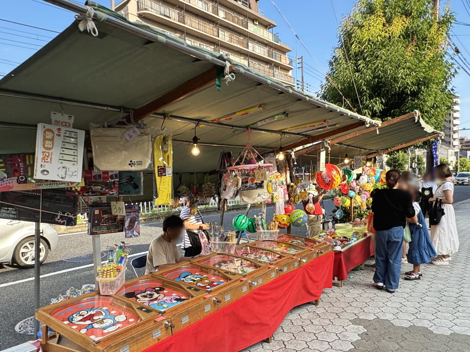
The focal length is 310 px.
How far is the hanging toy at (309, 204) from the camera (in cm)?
607.0
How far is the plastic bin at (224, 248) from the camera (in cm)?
392.0
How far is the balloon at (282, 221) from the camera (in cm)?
527.0
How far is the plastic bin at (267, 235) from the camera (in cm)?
468.4
